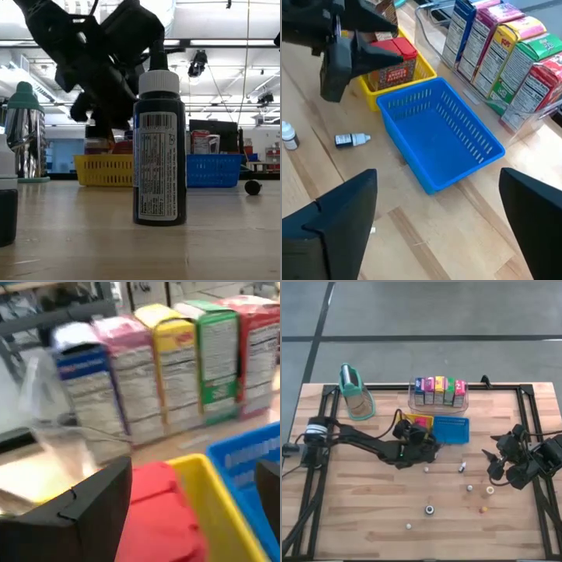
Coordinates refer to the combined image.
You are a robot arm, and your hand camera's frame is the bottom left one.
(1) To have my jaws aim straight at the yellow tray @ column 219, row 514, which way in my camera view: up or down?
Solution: Down.
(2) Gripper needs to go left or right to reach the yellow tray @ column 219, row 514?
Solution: Right.
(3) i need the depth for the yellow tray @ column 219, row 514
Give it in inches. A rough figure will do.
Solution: 6 inches.
